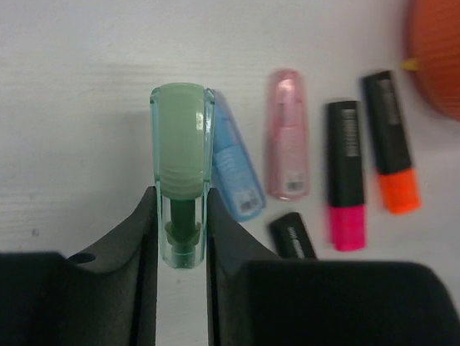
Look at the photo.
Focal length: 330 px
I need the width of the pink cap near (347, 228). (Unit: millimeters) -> 23 millimeters
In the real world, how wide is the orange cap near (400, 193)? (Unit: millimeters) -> 25 millimeters
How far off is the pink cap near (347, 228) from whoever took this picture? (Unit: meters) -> 0.23 meters
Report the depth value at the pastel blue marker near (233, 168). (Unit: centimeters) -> 20 centimeters
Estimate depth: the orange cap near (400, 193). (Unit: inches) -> 9 inches
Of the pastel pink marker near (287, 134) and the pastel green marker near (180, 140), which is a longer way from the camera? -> The pastel pink marker
